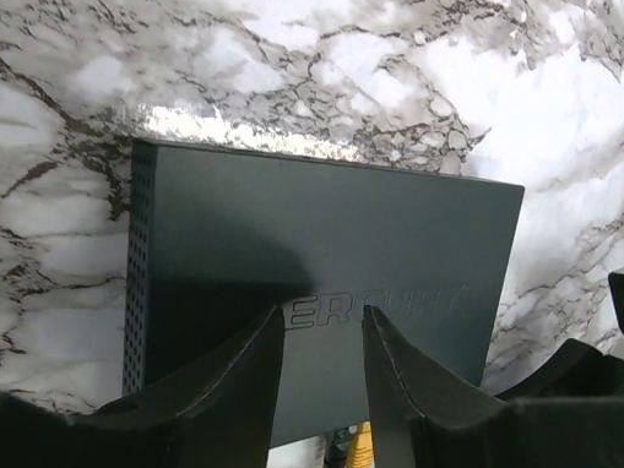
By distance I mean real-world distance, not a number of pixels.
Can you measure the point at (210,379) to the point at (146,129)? ~8.5 cm
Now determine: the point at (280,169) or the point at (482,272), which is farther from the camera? The point at (482,272)
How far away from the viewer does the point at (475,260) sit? ~19.9 cm
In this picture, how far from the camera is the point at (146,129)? ~14.3 cm
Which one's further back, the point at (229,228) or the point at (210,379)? The point at (229,228)
